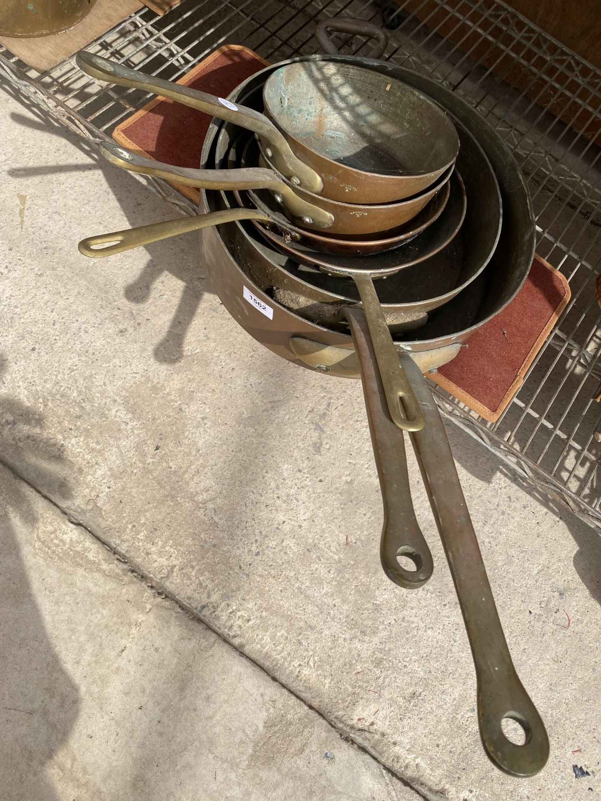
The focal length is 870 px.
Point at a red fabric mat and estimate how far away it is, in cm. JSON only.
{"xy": [481, 352], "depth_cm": 90.6}
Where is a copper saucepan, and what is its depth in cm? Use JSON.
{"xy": [329, 127], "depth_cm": 88.7}
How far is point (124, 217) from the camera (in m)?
1.096
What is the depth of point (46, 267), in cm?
105.4
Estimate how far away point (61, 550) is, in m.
0.956
